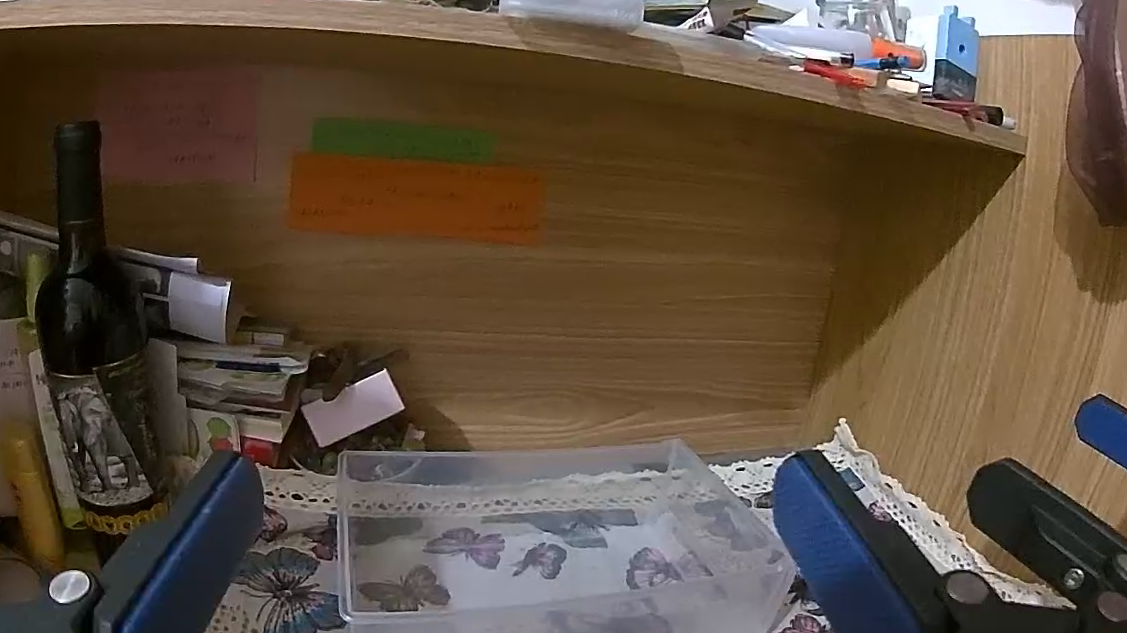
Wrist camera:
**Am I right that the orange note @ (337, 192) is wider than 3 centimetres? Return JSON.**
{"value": true}

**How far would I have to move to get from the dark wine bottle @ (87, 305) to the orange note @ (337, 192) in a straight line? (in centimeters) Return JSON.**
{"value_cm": 22.8}

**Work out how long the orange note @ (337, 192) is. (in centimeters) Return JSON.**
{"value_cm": 20.4}

